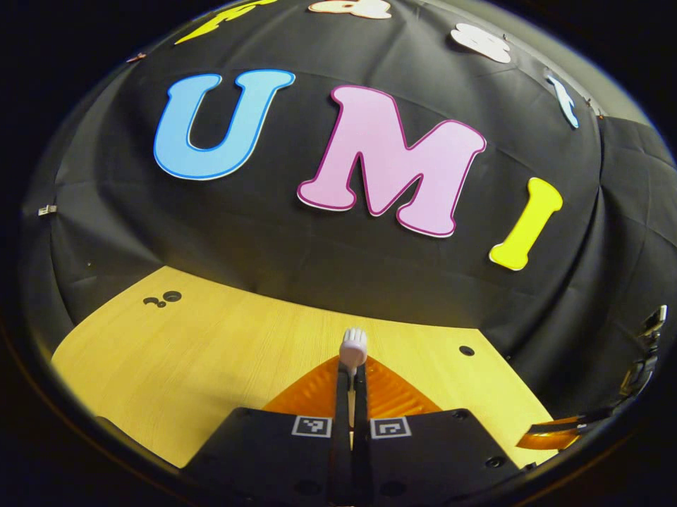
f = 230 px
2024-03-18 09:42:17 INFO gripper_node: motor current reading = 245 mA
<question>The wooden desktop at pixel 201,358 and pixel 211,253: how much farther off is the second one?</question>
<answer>About 20.0 centimetres.</answer>
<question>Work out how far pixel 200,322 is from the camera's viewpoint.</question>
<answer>About 42.0 centimetres.</answer>
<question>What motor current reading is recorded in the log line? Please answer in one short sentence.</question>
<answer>The recorded motor current reading is 245 mA.</answer>
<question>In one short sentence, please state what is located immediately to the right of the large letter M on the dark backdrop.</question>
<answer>It is a cut-out of the letter I.</answer>
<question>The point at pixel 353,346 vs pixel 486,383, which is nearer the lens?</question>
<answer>The point at pixel 353,346.</answer>
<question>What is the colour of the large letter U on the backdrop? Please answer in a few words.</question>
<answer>Light blue with a darker blue outline.</answer>
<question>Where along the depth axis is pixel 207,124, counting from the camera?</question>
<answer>About 35.6 centimetres.</answer>
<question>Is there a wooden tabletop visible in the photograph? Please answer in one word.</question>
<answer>Yes.</answer>
